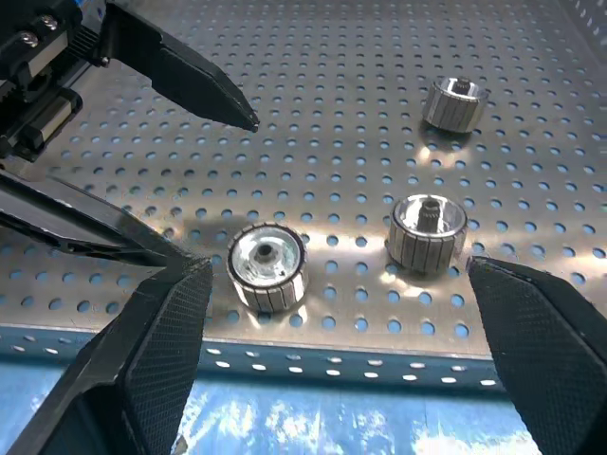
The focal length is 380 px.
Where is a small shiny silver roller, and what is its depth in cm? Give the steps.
Pixel: (456, 101)
Endpoints: (428, 95), (481, 112)
Apparent size = sqrt((481 - 428)^2 + (112 - 95)^2) = 56 px
Physical size: about 3.5 cm
Depth = focal length * physical size / apparent size = 380 * 3.5 / 56 = 23.8 cm
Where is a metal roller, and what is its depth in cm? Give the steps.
Pixel: (266, 253)
Endpoints: (264, 223), (270, 311)
Apparent size = sqrt((270 - 264)^2 + (311 - 223)^2) = 88 px
Physical size: about 4.2 cm
Depth = focal length * physical size / apparent size = 380 * 4.2 / 88 = 18.1 cm
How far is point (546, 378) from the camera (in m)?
0.07
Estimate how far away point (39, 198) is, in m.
0.11
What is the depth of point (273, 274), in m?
0.17
